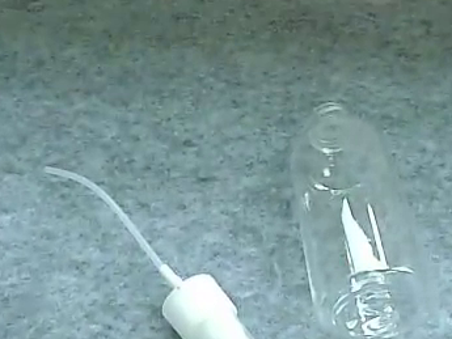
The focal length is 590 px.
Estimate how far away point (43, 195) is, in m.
0.27
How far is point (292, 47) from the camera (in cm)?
34.4
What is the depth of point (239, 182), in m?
0.27
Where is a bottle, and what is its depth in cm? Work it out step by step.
Location: (366, 262)
Edge pixels: (301, 231), (409, 211)
Size in the image = sqrt((409 - 301)^2 + (231 - 211)^2) = 110 px
Real size: about 4.9 cm
Distance from the camera = focal length * real size / size in the image = 590 * 4.9 / 110 = 26.3 cm
